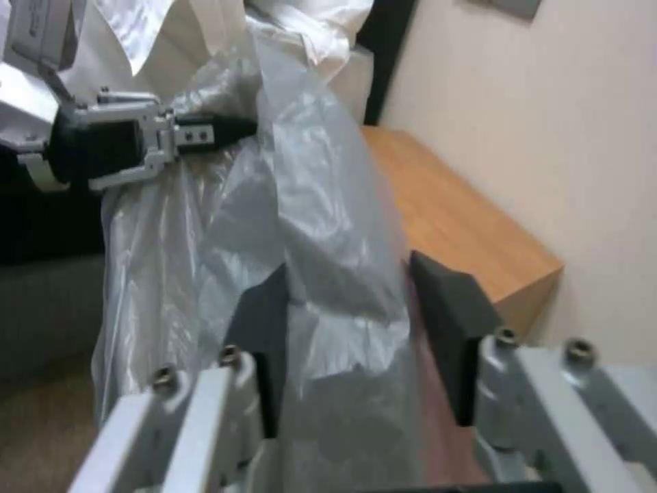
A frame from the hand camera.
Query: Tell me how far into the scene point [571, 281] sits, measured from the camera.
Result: about 0.571 m
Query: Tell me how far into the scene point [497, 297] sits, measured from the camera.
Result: about 0.413 m
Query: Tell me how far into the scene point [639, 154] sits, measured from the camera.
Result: about 0.489 m
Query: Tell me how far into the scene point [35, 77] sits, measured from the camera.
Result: about 0.215 m
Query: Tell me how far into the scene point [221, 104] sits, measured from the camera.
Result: about 0.257 m
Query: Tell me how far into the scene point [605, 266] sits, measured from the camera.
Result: about 0.531 m
